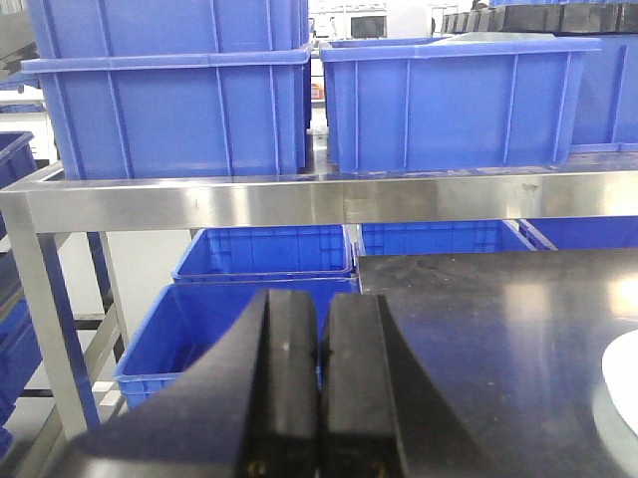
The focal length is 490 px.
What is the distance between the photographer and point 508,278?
0.57 m

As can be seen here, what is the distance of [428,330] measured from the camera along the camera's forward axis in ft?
1.59

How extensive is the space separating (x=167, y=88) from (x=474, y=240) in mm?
1030

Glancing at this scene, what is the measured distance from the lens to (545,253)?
0.63m

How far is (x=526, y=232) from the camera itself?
1.16 metres

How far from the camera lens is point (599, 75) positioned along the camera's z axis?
0.73 m

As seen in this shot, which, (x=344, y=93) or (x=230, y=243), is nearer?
(x=344, y=93)

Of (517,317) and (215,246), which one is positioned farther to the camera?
(215,246)

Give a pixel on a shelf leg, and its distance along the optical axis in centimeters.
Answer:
[44, 319], 69.0 centimeters

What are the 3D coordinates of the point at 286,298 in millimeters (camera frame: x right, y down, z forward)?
(-5, 19, 114)

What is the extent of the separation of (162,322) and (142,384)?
0.22 meters

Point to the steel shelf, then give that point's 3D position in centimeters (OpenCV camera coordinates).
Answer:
(300,199), at (-0.9, -2.3, 62.6)

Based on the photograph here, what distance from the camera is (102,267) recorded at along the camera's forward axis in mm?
1499

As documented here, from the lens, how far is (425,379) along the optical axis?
8.6cm

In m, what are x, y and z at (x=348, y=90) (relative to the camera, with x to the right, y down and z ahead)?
(0.054, -0.167, 0.645)

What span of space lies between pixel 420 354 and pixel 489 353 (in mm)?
63

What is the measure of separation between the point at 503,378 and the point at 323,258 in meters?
1.04

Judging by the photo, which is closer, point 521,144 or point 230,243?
point 521,144

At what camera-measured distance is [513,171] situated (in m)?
0.63
